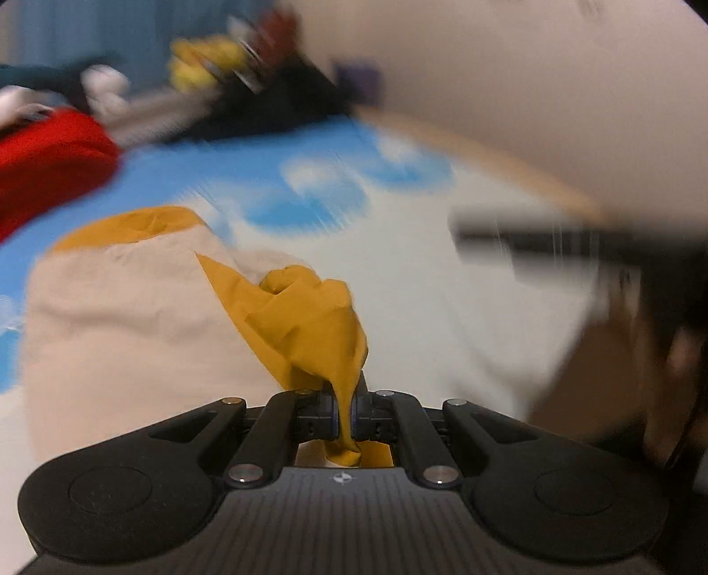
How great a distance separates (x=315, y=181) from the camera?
0.682 m

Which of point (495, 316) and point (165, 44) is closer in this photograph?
point (495, 316)

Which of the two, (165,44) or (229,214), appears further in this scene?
(165,44)

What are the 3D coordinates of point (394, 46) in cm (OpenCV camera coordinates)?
(18.8, -107.2, 117.6)

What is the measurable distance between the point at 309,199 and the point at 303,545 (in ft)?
2.023

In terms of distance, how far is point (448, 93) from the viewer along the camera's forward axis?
1139mm

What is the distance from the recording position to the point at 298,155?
0.813 m

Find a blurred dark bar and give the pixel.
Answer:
[555,242]

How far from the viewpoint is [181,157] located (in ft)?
2.711

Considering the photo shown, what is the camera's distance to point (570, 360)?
345 mm

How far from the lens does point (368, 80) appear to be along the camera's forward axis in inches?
51.50

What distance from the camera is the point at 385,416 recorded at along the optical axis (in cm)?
9.8

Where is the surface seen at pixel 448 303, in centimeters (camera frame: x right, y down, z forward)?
(12.2, 2.0, 41.4)

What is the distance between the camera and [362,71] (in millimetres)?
1267

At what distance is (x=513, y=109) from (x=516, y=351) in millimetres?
1036

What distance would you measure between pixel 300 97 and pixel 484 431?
3.611 ft

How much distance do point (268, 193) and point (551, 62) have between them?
1.034 m

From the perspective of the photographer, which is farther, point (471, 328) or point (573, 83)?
point (573, 83)
